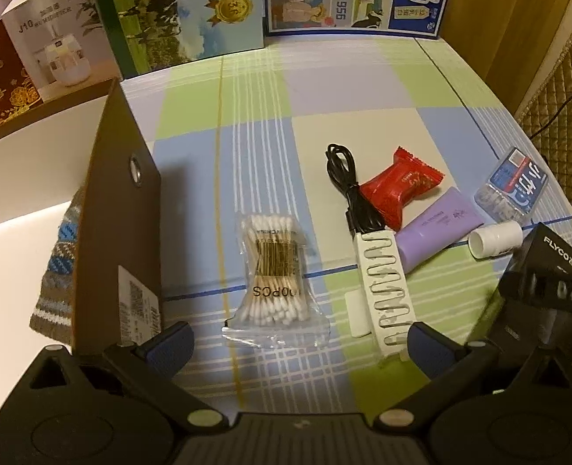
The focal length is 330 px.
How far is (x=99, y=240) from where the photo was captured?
145 millimetres

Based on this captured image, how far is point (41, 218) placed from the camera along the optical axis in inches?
10.70

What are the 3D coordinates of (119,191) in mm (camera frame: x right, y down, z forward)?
(-102, -26, 183)

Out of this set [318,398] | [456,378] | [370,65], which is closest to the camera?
[456,378]

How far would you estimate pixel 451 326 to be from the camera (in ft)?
0.725

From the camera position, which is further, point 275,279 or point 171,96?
point 171,96

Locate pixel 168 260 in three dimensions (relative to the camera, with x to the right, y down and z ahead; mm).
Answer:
(-95, 22, 253)

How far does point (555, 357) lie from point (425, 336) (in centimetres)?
5.3

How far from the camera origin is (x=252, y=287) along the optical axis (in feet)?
0.715

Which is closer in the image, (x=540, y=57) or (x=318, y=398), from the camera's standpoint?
(x=318, y=398)

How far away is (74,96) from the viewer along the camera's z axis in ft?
0.629

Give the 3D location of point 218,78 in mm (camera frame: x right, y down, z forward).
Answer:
(-86, -192, 372)

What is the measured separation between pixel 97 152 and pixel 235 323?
0.143 meters

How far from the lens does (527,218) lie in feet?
0.783

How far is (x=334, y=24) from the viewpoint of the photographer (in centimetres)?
41.6

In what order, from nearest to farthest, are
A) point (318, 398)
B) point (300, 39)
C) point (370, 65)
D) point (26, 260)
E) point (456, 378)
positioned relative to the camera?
point (456, 378) < point (318, 398) < point (26, 260) < point (370, 65) < point (300, 39)

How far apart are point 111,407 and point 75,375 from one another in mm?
21

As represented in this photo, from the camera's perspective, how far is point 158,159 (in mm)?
307

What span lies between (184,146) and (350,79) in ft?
0.703

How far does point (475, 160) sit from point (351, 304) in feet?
0.705

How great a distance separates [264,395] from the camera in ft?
0.664

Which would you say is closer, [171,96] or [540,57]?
[171,96]

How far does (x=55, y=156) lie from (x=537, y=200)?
442 mm
